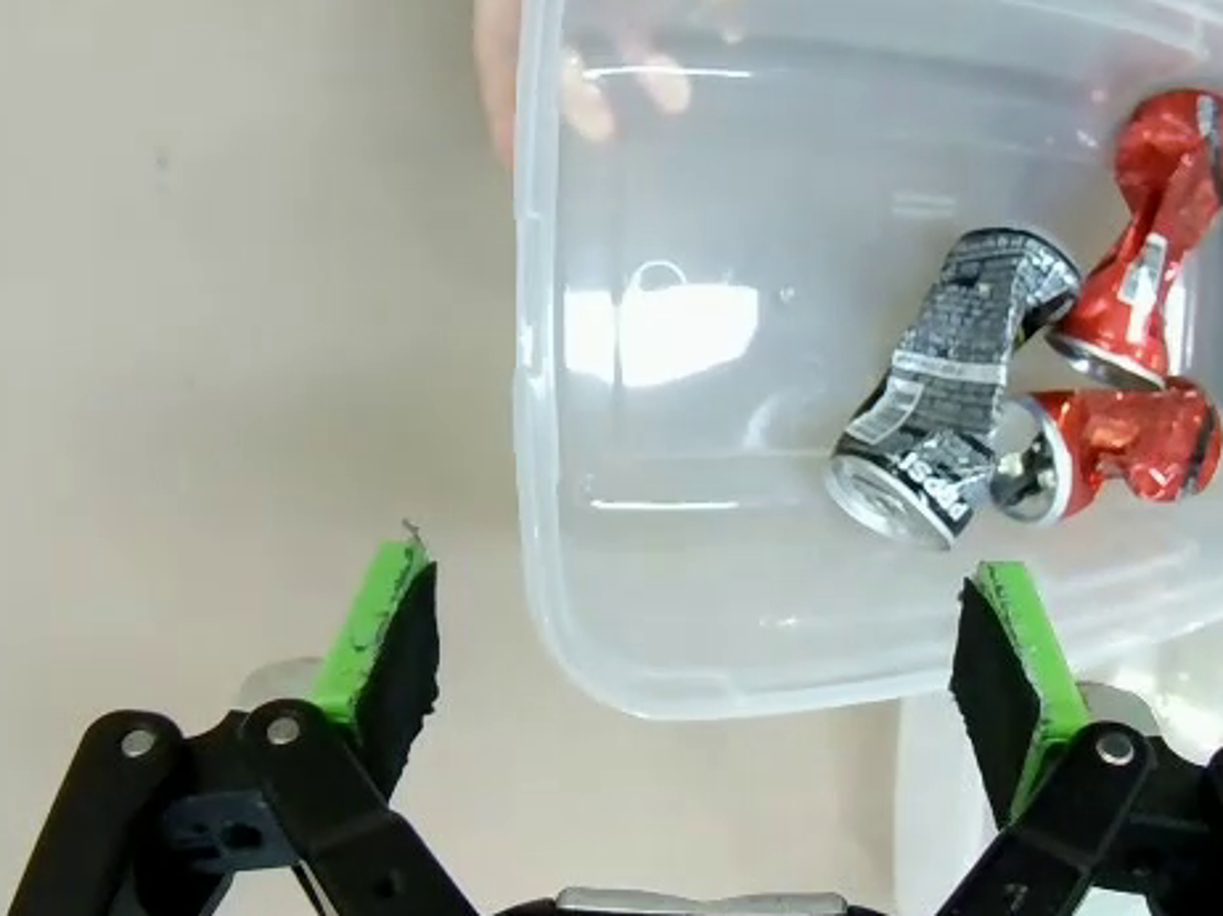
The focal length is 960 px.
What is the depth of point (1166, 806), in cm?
8.6
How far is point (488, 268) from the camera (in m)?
0.398
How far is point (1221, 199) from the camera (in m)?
0.334
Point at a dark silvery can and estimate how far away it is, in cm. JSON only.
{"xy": [911, 464], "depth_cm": 30.4}
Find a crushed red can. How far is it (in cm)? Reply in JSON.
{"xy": [1181, 160], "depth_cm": 32.8}
